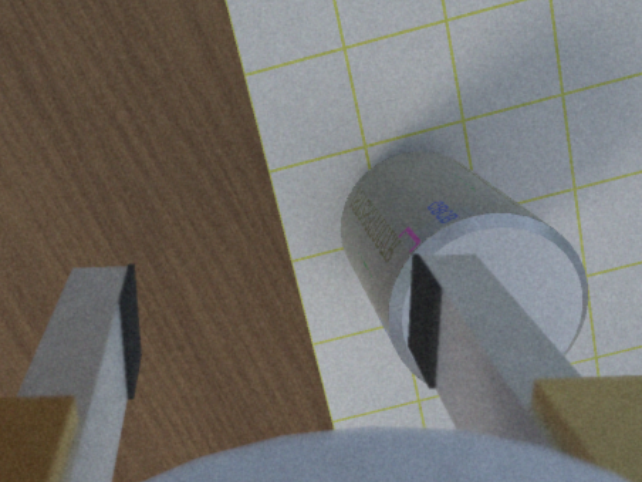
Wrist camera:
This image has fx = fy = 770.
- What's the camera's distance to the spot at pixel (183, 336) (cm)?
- 39.6 centimetres
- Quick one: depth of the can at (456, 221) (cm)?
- 28.2 centimetres
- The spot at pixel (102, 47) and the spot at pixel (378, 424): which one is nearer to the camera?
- The spot at pixel (102, 47)
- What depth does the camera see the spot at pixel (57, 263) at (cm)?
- 37.3 centimetres
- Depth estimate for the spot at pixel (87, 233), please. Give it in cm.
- 37.1 centimetres
